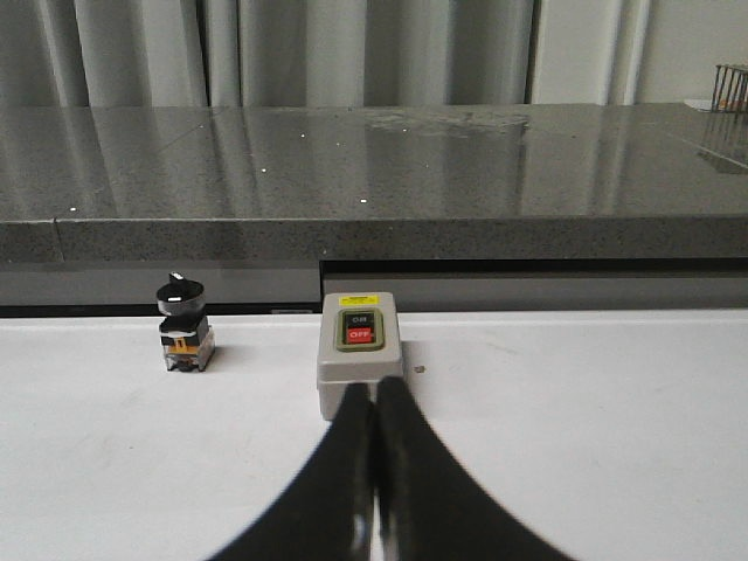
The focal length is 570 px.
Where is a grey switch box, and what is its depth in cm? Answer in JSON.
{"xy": [359, 333], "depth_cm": 41.7}
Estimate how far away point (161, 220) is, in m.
0.507
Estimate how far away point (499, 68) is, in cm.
107.4
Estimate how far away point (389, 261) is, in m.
0.551
